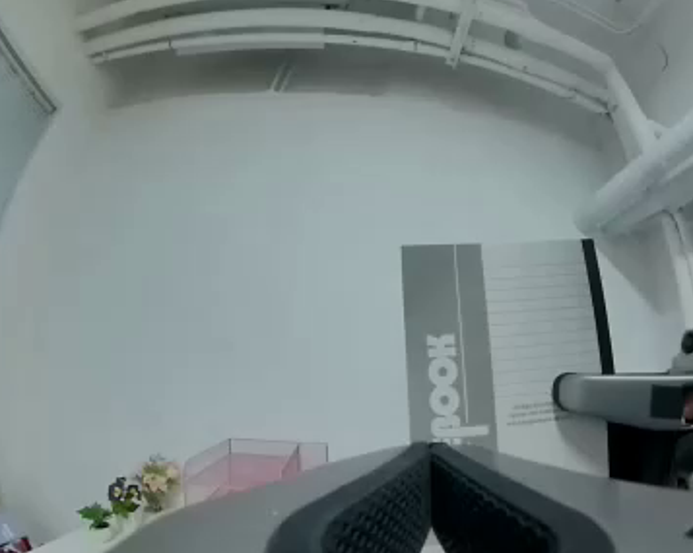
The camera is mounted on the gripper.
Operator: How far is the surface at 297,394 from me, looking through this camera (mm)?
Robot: 960
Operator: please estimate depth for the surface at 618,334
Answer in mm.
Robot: 964
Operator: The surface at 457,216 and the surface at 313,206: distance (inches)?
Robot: 23.7
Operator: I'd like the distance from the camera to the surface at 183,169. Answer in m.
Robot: 1.313
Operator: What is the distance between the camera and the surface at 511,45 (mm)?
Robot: 1188
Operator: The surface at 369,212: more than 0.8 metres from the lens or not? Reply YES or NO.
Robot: YES
